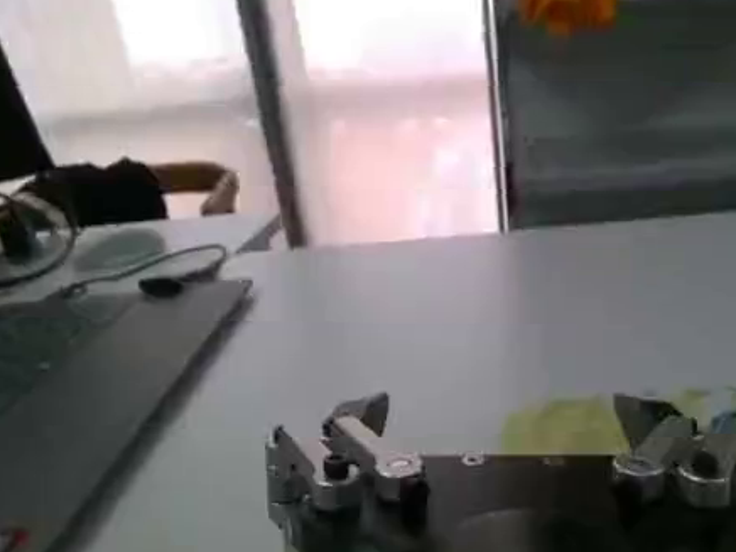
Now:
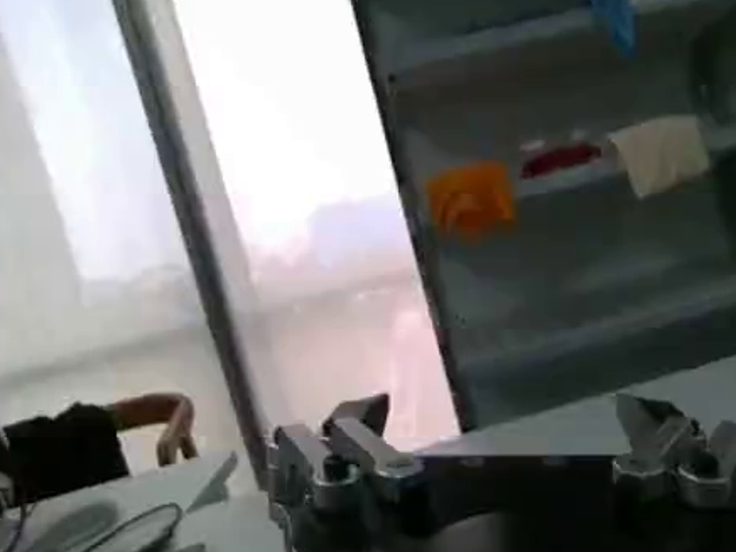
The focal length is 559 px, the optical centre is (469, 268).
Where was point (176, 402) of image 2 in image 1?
[221, 174]
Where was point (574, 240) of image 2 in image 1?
[665, 71]
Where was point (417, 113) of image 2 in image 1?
out of view
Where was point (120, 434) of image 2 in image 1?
[165, 196]
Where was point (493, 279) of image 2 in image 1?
[566, 99]
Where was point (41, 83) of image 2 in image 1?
out of view
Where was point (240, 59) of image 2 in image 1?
out of view
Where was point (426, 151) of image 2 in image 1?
out of view
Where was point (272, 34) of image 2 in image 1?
out of view
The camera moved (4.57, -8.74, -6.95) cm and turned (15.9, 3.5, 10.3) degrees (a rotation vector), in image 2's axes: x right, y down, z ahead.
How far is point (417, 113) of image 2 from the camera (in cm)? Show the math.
Match in image 1: out of view, so can't triangulate
Depth ≈ 158.8 cm
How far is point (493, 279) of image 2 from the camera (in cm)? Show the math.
Match in image 1: (566, 99)
Lens distortion: small
With the camera's turn undone = (566, 99) rotated by (-15.9, -3.5, -10.3) degrees = (511, 248)
Disparity in y = 248 - 279 = -31 px
Pixels from centre = 248 - 268 = -20 px
Depth = (focal length · move down - pixels from centre · move ahead) / disparity = (559 · (-8.74) - (-20) · (-6.95)) / (-31) = (-4885.66 - 139) / (-31) = -5024.66 / (-31) = 162.1 cm
